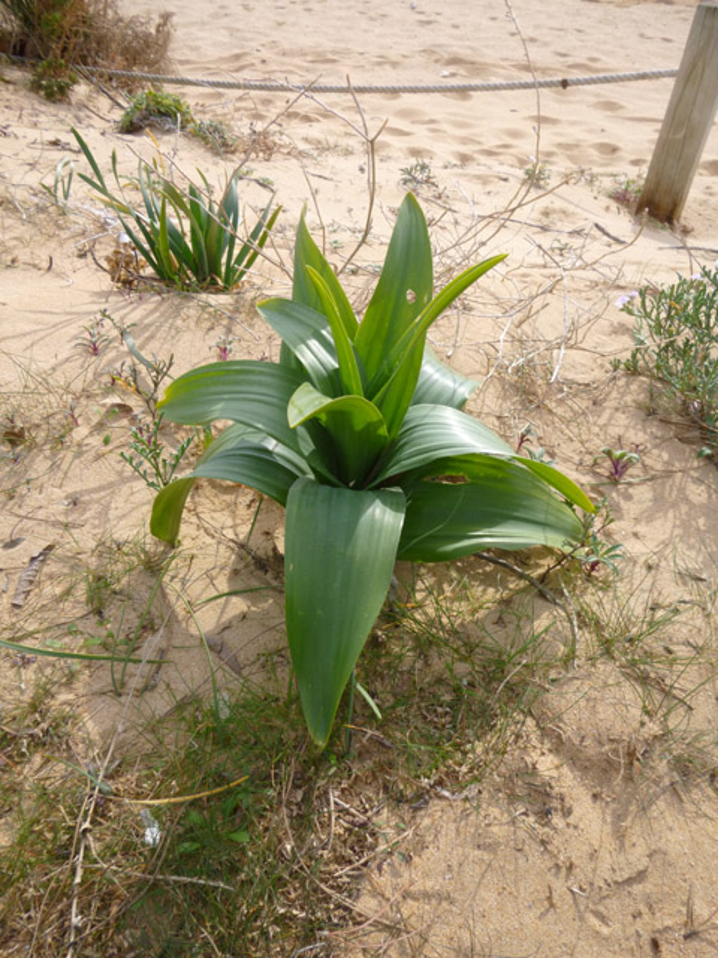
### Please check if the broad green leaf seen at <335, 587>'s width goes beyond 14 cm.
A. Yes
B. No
B

